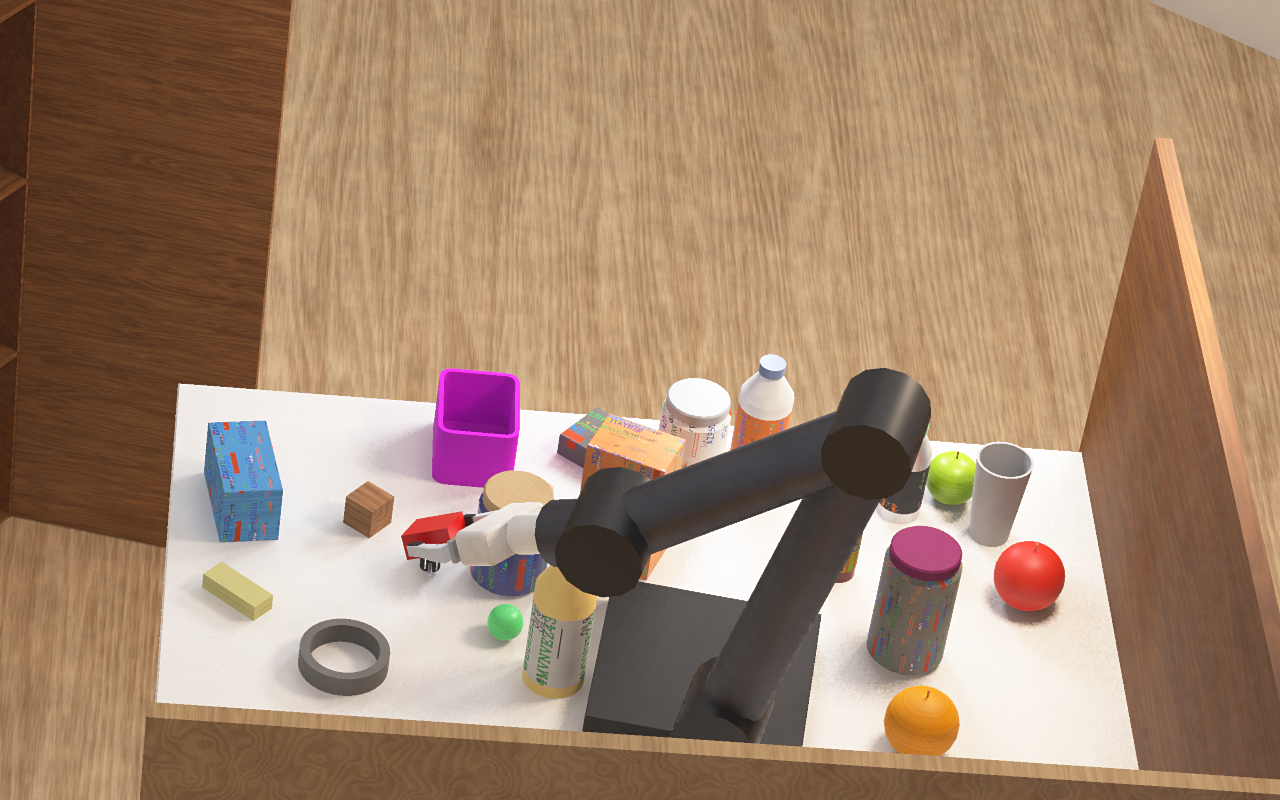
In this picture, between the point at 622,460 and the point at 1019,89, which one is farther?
the point at 1019,89

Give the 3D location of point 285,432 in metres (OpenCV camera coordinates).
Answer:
(-0.404, 0.037, 5.060)

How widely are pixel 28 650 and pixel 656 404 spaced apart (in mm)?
1062

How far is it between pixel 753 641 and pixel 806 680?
38.5 centimetres

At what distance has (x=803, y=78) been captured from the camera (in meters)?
7.139

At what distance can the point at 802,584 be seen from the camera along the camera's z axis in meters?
4.351

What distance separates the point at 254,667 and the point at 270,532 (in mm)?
211

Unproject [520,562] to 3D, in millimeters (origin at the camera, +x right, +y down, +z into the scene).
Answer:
(-131, 177, 4850)

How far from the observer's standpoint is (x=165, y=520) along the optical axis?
19.714ft

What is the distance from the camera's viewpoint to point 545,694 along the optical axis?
4.762 m

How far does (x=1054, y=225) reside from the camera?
6.906 metres

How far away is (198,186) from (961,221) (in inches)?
63.61

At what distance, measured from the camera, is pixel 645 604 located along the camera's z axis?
485.1 cm

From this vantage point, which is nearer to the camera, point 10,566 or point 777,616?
point 777,616

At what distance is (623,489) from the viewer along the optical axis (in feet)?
14.161

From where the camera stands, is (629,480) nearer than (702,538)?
Yes

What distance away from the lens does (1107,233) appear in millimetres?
6907
